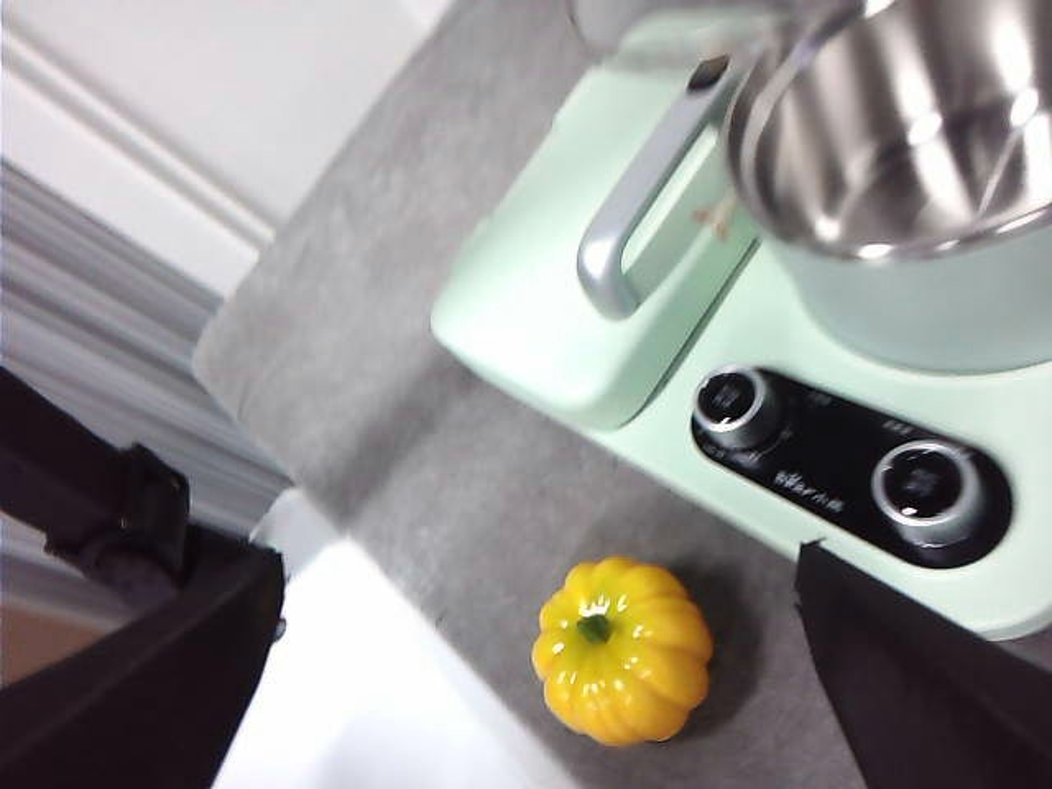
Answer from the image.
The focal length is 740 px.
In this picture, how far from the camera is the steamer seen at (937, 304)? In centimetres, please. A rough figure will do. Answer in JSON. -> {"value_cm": 25}
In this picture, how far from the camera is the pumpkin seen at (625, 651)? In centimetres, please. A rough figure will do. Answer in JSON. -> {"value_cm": 32}
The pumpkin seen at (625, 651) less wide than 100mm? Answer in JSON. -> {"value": true}
